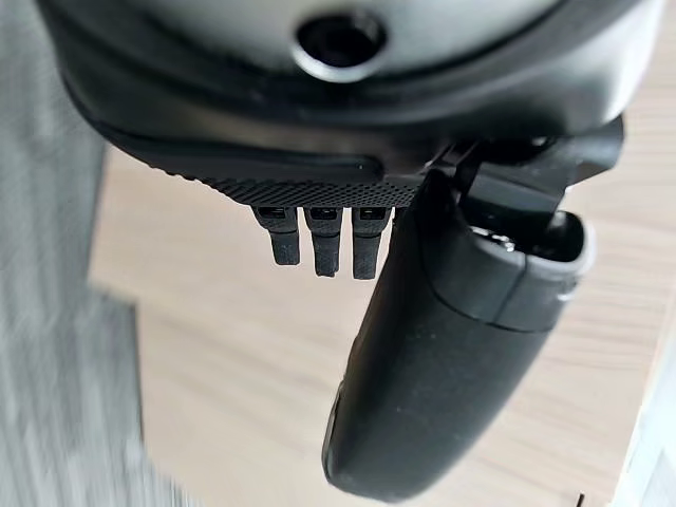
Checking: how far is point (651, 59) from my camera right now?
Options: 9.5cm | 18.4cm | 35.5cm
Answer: 18.4cm
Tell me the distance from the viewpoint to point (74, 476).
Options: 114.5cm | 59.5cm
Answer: 59.5cm
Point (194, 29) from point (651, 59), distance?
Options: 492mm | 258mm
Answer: 258mm
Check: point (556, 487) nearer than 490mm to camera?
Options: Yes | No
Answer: Yes
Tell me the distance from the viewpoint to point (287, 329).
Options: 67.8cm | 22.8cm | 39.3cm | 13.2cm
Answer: 39.3cm
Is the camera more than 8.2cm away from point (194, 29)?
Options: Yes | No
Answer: No
